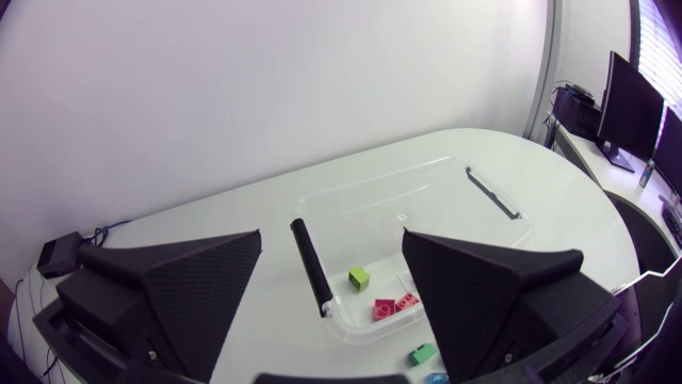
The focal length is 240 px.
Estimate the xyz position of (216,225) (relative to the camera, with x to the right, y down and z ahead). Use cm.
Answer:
(-26.0, 11.7, 49.8)

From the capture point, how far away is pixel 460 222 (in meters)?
0.376

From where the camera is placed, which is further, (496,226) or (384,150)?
(384,150)

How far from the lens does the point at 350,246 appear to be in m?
0.369

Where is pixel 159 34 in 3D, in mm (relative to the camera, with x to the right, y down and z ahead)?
(-343, -279, 332)

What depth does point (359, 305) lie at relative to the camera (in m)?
0.348

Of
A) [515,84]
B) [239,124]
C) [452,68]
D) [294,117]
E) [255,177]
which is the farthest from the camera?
[515,84]

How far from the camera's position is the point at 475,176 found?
33.2 cm

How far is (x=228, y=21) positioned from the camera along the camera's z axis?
0.387m

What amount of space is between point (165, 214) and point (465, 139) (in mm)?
965

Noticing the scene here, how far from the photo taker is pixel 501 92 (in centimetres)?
87.3

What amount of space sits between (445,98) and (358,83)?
367mm

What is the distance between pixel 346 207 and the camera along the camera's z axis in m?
0.328

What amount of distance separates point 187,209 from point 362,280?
47.0 cm

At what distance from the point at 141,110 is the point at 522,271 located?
0.606 meters

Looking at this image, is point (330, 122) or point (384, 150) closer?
point (330, 122)

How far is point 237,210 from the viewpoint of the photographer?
537 mm

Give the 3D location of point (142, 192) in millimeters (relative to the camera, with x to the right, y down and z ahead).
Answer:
(-496, 49, 493)

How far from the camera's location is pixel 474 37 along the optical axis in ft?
2.124

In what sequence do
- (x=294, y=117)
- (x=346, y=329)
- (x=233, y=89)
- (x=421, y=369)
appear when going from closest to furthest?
(x=346, y=329), (x=421, y=369), (x=233, y=89), (x=294, y=117)

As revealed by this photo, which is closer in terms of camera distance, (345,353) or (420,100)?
(345,353)

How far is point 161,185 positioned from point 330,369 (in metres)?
0.562

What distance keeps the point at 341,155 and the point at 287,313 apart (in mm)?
468
